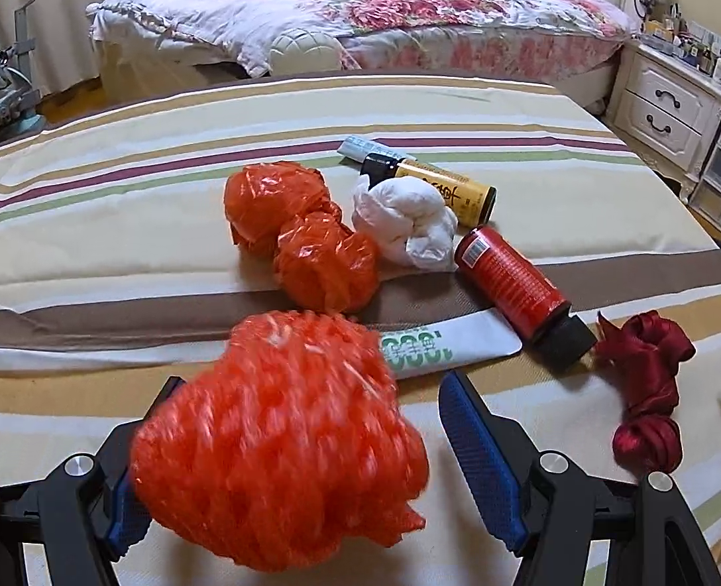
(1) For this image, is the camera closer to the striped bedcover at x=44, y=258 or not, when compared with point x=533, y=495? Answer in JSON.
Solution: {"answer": false}
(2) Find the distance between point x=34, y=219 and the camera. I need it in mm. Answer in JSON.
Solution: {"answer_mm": 200}
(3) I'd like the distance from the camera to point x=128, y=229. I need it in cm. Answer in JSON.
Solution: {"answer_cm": 19.4}
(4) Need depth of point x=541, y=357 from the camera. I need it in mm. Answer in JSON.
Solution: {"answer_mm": 153}
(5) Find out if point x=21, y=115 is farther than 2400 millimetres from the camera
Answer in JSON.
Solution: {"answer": false}
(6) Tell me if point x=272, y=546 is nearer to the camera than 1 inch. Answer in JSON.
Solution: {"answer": false}
